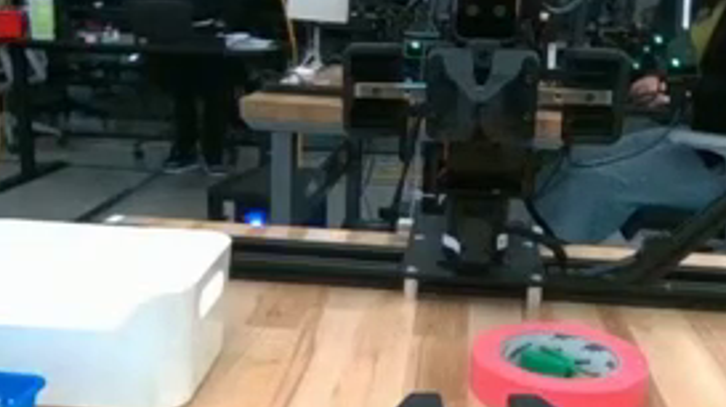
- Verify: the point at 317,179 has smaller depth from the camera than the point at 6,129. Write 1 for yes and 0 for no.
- 1
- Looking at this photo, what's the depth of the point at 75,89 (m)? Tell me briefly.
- Around 4.6 m.
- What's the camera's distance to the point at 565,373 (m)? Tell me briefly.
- About 0.5 m.
